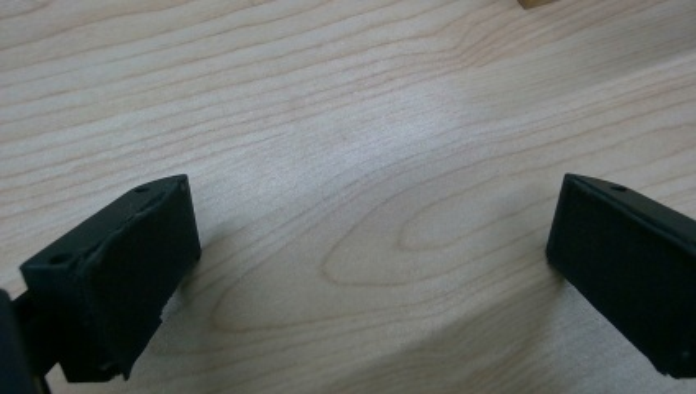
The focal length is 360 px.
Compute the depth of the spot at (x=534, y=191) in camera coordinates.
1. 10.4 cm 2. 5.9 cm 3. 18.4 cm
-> 1
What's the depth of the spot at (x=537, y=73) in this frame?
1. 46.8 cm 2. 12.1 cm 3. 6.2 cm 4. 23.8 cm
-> 2
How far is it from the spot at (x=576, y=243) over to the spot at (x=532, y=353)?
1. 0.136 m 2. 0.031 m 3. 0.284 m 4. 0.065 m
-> 2
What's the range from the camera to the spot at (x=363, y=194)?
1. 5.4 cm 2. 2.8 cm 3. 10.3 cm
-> 3
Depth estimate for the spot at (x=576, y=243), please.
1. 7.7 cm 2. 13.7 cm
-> 1
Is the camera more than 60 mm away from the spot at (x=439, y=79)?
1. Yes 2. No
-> 1
